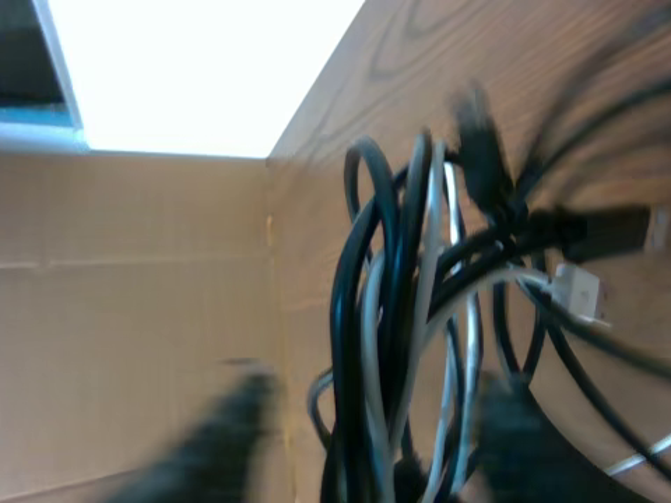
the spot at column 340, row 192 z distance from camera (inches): 25.7
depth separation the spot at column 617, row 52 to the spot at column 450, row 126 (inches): 6.0
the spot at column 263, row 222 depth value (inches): 39.9
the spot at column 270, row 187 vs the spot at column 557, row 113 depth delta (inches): 27.8
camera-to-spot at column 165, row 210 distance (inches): 37.0
